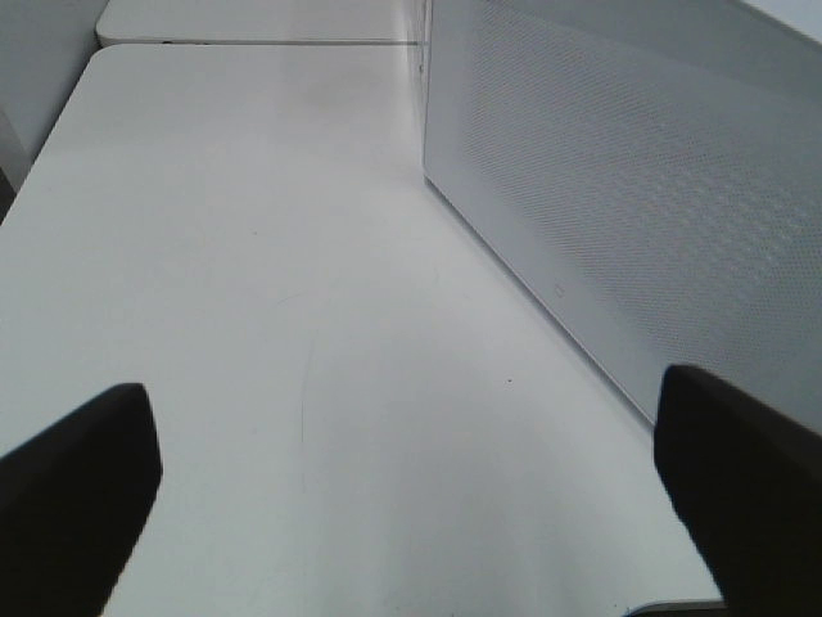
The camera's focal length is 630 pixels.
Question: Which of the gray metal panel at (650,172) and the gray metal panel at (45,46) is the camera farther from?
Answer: The gray metal panel at (45,46).

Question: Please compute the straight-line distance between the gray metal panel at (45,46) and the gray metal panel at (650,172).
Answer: 56.2 centimetres.

